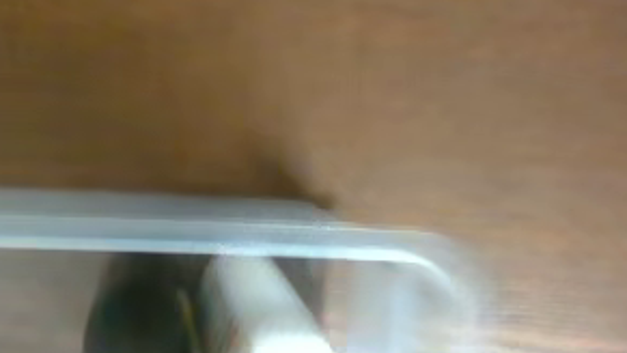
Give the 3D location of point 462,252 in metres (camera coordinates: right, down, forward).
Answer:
(0.056, 0.030, 0.290)

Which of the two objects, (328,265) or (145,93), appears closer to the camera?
(145,93)

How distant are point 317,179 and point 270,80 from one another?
0.137ft

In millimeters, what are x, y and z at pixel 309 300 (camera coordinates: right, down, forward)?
(-3, 48, 279)

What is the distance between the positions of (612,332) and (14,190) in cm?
24.4

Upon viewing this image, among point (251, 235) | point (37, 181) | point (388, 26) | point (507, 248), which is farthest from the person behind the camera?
point (507, 248)

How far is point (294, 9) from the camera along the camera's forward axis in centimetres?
26.1

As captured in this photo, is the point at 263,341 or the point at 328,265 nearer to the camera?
the point at 263,341

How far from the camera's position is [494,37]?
0.280 metres

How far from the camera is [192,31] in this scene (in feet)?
0.831

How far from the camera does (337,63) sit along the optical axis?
267 millimetres

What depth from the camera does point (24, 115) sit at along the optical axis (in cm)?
24.3

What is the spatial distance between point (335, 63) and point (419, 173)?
5.4 centimetres

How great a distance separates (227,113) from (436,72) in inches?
3.14

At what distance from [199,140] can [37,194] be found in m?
0.064

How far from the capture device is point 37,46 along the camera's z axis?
0.790 feet

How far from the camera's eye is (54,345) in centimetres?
25.9

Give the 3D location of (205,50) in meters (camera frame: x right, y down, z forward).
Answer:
(-0.040, -0.046, 0.255)

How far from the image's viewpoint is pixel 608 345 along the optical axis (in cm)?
31.0

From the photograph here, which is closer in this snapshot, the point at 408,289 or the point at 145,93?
the point at 145,93

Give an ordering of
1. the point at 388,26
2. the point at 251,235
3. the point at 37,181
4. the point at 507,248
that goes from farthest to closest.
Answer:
the point at 507,248, the point at 388,26, the point at 37,181, the point at 251,235

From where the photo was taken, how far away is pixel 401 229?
283 mm

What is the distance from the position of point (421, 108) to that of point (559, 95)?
0.053m
